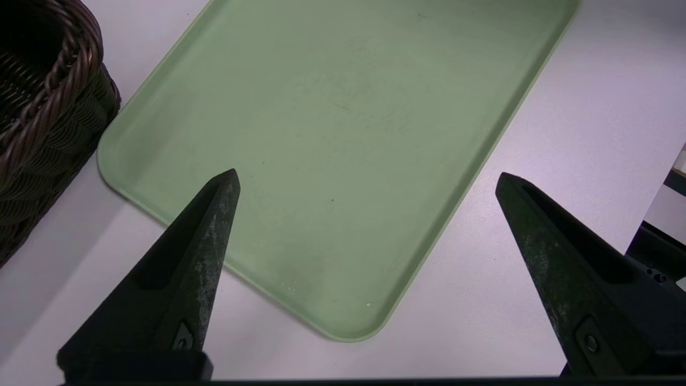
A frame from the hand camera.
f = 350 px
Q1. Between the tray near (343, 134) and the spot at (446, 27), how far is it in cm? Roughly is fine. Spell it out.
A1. Fourteen centimetres.

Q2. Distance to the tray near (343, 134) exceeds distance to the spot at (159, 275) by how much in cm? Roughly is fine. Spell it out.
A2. Twenty-one centimetres.

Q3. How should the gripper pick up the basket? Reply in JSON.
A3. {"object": "dark brown woven basket", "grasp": "pinch the rim with one finger inside and one outside", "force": "gentle but firm, to avoid crushing the weave", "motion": "lift slowly and keep it level"}

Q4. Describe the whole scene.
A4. A light green tray with rounded corners and a raised rim lies empty on a pale, slightly purplish surface, running out of view at the top. A dark brown woven basket is partly visible at the upper left, and some dark objects sit at the right edge. Two black gripper fingers reach in from the lower left and lower right, spread wide apart.

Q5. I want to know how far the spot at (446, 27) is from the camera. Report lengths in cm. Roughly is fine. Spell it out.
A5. Thirty-one centimetres.

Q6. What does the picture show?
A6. Two dark gripper fingers are held open above a pale surface with an empty green tray and part of a dark brown woven basket.

